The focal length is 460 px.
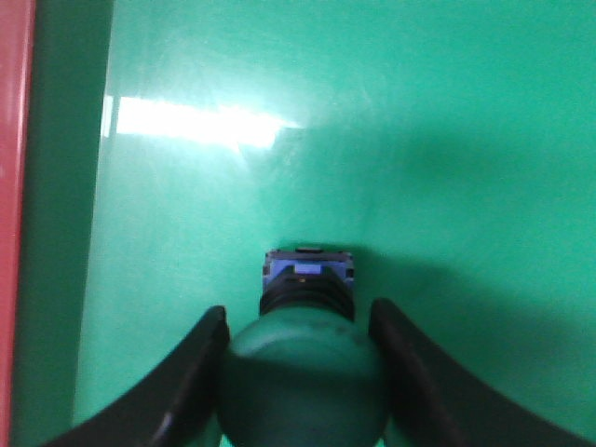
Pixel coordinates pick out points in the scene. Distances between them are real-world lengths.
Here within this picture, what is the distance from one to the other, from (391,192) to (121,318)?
117 millimetres

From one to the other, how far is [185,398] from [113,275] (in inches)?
4.69

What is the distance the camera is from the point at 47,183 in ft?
0.54

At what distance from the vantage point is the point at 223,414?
0.317ft

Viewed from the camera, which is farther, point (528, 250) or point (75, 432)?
point (528, 250)

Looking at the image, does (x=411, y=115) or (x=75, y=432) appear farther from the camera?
(x=411, y=115)

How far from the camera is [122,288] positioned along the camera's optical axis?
7.17 inches

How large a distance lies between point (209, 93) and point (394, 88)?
70 millimetres

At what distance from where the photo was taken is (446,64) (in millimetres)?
170

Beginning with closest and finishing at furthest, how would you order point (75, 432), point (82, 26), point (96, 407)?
point (75, 432) < point (82, 26) < point (96, 407)

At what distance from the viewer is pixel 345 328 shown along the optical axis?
102mm

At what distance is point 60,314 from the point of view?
0.581 ft

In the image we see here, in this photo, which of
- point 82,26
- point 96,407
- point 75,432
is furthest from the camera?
point 96,407

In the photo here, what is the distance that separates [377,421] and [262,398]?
25mm

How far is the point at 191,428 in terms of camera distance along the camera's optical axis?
78 millimetres

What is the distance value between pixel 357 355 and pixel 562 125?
0.419 feet

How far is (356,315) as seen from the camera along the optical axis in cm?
18.1

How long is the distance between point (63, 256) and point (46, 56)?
0.07 m

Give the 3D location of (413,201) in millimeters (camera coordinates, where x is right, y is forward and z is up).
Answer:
(46, 176, 4)

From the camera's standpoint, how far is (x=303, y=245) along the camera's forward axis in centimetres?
17.8

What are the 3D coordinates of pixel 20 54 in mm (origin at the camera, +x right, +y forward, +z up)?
(-88, 148, 51)

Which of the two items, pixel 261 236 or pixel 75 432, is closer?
pixel 75 432

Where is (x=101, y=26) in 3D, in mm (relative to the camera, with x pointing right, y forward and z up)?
(-71, 169, 68)
